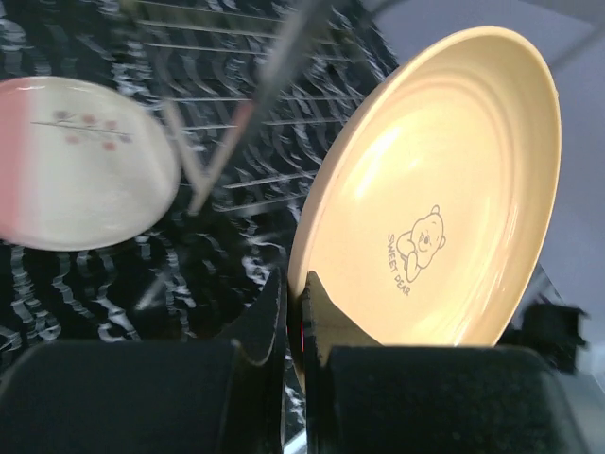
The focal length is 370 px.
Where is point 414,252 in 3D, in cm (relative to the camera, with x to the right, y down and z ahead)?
(6.0, 1.2, 19.8)

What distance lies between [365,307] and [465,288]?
0.297ft

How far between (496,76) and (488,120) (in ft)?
0.084

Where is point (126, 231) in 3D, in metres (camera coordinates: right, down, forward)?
(-0.186, 0.001, 0.384)

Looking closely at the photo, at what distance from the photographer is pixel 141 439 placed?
0.029 meters

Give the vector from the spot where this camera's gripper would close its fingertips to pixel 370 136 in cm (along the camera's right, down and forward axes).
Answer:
(3.0, -5.9, 0.8)

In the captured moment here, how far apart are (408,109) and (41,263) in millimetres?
355

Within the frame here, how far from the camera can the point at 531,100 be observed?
188mm

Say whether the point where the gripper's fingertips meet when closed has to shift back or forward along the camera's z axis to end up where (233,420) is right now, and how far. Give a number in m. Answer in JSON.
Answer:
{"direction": "back", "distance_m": 0.107}

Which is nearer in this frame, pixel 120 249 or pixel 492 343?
pixel 492 343

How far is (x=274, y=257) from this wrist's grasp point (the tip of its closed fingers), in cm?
32.3

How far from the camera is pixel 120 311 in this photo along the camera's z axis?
36.0 cm

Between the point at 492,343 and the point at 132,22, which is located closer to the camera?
the point at 492,343

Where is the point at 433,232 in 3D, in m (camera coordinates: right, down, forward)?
(0.072, 0.001, 0.204)

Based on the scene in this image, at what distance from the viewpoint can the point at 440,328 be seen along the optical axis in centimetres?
22.9

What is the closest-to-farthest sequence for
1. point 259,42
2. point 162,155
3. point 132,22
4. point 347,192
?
point 347,192
point 162,155
point 132,22
point 259,42

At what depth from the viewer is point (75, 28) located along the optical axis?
461 mm

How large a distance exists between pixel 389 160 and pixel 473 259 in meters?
0.107

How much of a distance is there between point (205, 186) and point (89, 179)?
0.156 meters

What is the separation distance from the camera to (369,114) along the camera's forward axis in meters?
0.122

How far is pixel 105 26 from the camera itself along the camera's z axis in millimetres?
485

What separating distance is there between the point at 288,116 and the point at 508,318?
1.462ft

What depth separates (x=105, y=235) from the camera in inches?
14.67

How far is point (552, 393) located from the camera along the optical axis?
31mm

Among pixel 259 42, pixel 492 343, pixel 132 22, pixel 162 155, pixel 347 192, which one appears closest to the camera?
pixel 347 192

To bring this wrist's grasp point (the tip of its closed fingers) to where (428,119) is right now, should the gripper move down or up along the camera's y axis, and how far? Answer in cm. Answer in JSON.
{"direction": "up", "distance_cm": 7.1}

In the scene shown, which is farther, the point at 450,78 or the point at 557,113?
the point at 557,113
